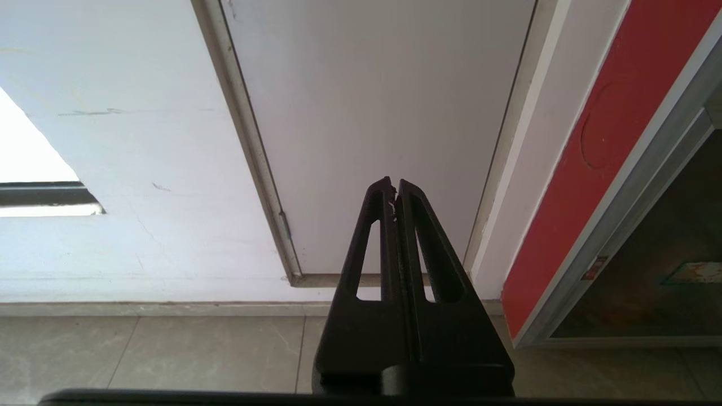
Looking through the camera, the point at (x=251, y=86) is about 70 centimeters away.
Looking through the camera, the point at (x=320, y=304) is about 123 centimeters away.
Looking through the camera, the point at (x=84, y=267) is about 111 centimeters away.
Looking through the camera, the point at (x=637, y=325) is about 93 centimeters away.
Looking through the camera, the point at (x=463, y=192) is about 89 centimeters away.
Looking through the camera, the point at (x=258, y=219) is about 93 centimeters away.
